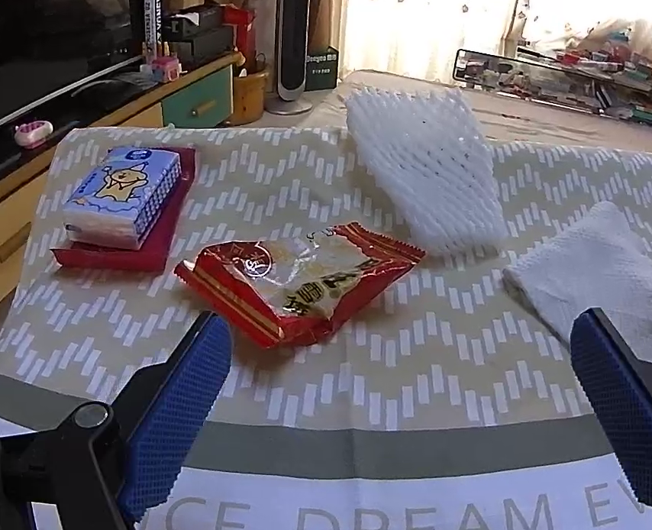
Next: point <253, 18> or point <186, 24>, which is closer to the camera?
point <186, 24>

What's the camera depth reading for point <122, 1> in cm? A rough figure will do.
roughly 149 centimetres

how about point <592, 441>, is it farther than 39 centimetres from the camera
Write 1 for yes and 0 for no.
0

